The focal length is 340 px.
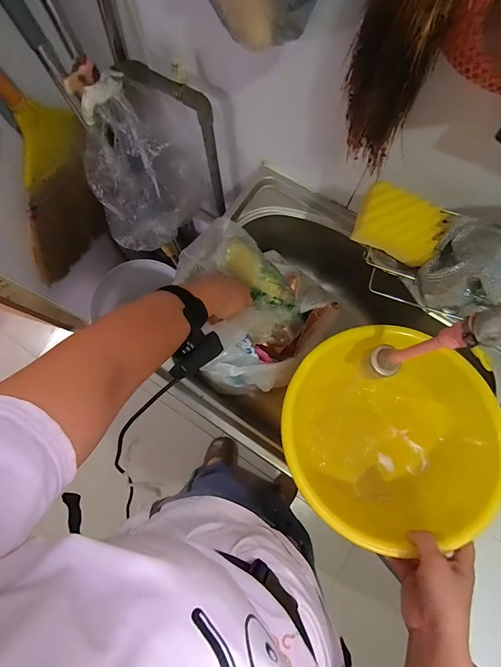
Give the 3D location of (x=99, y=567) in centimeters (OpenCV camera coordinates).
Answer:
(-8.4, 13.1, 19.2)

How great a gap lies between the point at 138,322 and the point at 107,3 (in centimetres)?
47.1

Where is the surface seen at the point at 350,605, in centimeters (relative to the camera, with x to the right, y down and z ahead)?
(33.0, 89.7, 113.4)

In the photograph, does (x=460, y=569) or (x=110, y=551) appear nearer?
(x=110, y=551)

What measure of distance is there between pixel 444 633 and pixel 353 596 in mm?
1028

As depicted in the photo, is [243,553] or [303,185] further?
[303,185]

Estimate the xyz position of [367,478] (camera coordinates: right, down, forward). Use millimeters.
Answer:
(176, 217, 518)

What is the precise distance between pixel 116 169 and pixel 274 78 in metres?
0.34

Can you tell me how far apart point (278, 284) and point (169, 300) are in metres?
0.27

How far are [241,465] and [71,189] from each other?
1.00 meters

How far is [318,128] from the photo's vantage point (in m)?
0.48

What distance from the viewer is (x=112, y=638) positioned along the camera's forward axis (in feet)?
0.56

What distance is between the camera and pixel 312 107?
1.515ft

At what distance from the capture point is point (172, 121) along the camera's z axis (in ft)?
2.06

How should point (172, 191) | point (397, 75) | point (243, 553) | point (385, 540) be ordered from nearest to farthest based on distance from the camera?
point (397, 75) < point (243, 553) < point (385, 540) < point (172, 191)

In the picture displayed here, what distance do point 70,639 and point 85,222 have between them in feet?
3.10

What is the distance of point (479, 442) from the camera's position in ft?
1.46

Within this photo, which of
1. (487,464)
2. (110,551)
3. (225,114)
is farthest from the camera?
(225,114)

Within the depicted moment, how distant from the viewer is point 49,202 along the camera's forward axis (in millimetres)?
804

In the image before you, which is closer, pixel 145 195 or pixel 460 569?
pixel 460 569

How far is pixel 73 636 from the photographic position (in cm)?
16.2

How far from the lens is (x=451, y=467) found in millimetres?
463

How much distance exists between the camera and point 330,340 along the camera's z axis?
1.580 feet
